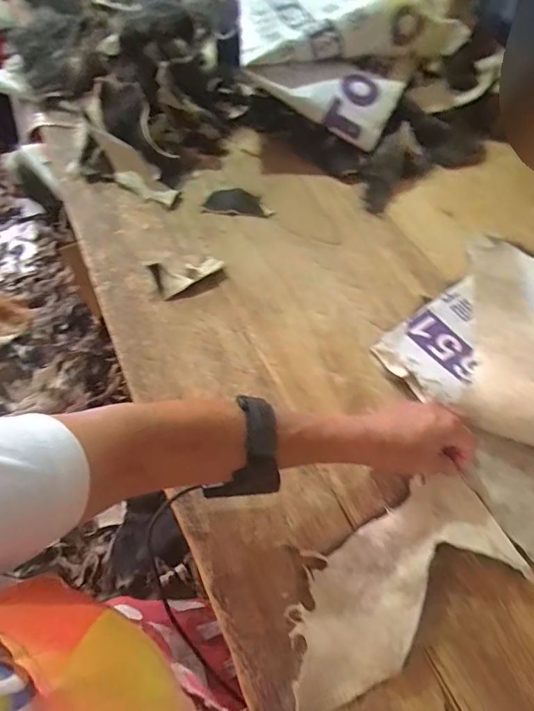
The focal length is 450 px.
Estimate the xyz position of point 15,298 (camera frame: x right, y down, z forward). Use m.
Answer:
(-0.943, -0.215, 1.696)

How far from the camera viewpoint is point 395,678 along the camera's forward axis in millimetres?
362

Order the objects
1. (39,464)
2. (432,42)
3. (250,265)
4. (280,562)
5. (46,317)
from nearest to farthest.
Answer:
(39,464), (280,562), (250,265), (432,42), (46,317)

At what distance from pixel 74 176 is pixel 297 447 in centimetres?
61.2

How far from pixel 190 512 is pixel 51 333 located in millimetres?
1441

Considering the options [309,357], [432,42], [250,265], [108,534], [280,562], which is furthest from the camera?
[108,534]

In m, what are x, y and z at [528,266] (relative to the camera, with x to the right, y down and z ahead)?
(0.333, -0.114, 0.576)

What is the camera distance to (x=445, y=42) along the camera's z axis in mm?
785

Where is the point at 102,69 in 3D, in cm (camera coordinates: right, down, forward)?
(-28.1, -48.9, 77.2)

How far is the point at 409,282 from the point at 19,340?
1448 millimetres

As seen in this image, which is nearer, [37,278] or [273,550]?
[273,550]

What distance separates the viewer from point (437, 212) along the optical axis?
68.8 centimetres

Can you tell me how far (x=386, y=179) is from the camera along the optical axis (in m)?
0.709

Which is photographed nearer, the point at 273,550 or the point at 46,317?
the point at 273,550

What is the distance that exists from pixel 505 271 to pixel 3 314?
162.4 cm

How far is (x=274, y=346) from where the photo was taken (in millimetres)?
545

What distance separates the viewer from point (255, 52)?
685 millimetres

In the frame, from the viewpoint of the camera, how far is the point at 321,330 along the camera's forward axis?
1.846 ft

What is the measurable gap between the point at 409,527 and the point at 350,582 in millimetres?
73

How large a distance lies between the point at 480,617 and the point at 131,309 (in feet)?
1.622

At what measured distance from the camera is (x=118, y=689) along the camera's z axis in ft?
0.725

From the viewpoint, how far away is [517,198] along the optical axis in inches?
27.91

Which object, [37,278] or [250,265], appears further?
[37,278]
